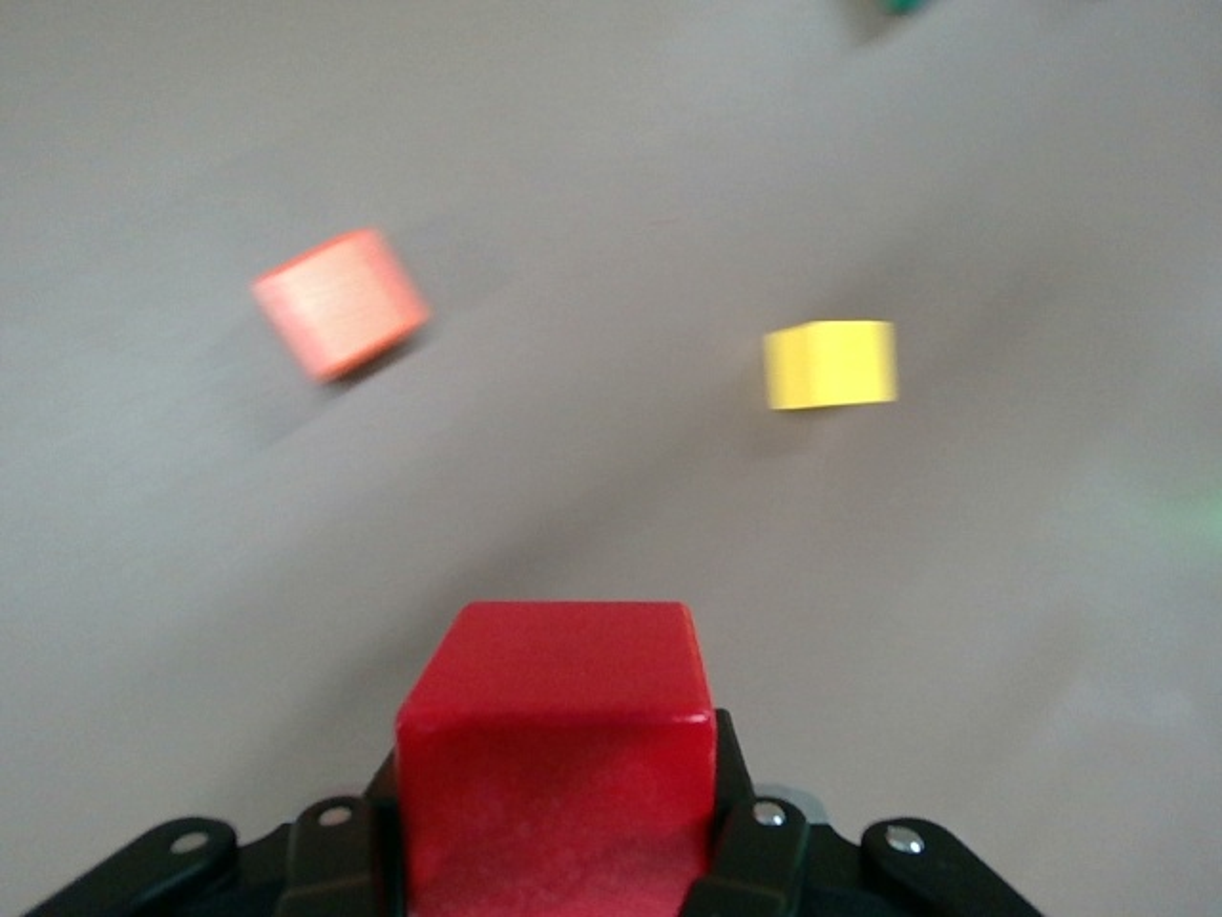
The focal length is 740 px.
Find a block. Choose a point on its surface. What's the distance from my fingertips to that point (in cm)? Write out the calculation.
Where the fingertips would meet: pixel (570, 747), depth: about 16.4 cm
Block: pixel (558, 725), depth: about 10.6 cm
Forward = object depth - fingertip depth = 10.6 - 16.4 = -5.8 cm
Right of the fingertips: about 0.2 cm
Down from the fingertips: about -2.5 cm
Distance = sqrt(forward^2 + right^2 + down^2) = sqrt((-5.8)^2 + 0.2^2 + (-2.5)^2) = 6.3 cm
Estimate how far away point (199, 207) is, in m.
0.345
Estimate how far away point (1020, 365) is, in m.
0.558
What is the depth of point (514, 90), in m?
0.405
